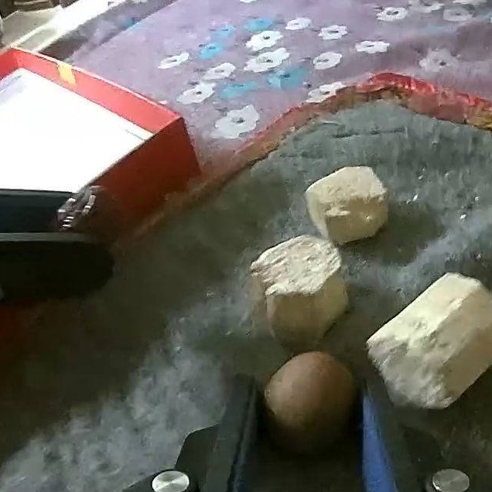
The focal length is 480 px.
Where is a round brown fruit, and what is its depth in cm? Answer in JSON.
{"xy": [309, 393], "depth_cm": 10.9}
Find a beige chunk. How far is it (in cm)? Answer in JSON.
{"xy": [442, 341], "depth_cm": 10.9}
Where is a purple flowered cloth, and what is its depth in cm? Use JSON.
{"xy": [219, 23], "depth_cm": 30.7}
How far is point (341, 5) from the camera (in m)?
0.295
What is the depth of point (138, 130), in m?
0.218
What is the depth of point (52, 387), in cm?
14.0
